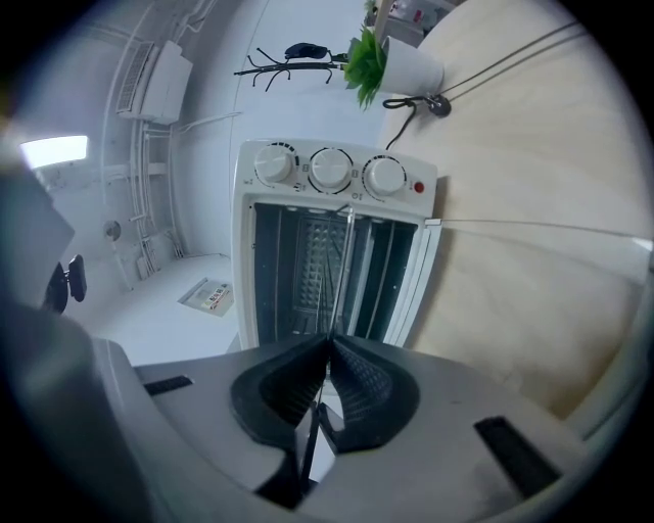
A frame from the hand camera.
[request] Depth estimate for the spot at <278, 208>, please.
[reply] About 8.9 in.
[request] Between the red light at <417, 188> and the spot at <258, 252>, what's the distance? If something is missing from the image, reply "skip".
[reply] They're about 8.8 in apart.
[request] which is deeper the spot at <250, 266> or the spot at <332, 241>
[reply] That would be the spot at <332, 241>.
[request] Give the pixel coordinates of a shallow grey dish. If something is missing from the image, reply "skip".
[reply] skip
